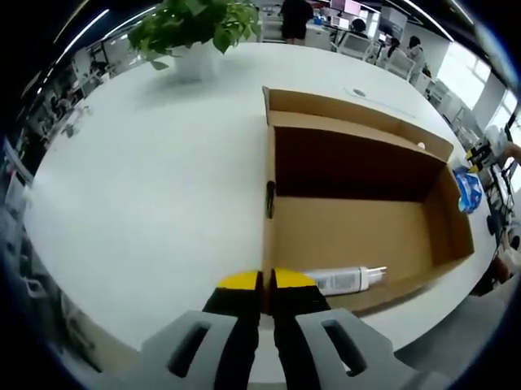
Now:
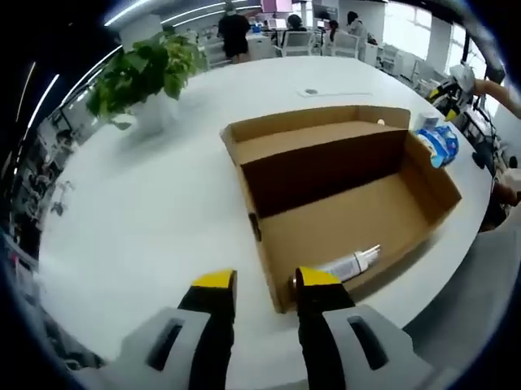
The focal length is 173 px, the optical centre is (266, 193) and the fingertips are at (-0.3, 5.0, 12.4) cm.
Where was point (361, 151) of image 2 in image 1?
[399, 164]
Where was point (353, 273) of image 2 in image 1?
[353, 289]
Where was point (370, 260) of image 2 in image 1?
[373, 281]
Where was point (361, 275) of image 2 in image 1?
[359, 293]
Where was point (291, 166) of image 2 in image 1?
[328, 149]
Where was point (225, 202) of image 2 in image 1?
[244, 168]
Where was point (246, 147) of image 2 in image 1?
[282, 115]
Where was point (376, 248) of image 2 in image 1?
[382, 269]
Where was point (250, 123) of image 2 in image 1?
[293, 95]
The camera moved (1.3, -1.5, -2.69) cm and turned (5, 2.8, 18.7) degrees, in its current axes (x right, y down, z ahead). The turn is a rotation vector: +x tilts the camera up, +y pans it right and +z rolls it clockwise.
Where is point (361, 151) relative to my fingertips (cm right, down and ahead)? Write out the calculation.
Same point in image 1: (399, 164)
Lens distortion: too large to triangulate
Depth by eye ≈ 22.3 cm
Right of the camera ≈ 14.1 cm
Down from the camera ≈ -6.3 cm
From the fingertips = (right, down, depth) - fingertips = (14.1, -6.3, 22.3) - (-0.3, 5.0, 12.4) = (14.4, -11.3, 9.9) cm
Between the fingers? no
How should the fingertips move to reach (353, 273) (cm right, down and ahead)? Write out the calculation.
Same point in image 1: (353, 289)
Lens distortion: too large to triangulate
Depth by eye ≈ 16.3 cm
Right of the camera ≈ 9.9 cm
Down from the camera ≈ 9.1 cm
From the fingertips = (right, down, depth) - fingertips = (9.9, 9.1, 16.3) - (-0.3, 5.0, 12.4) = (10.2, 4.1, 3.9) cm
Between the fingers? no
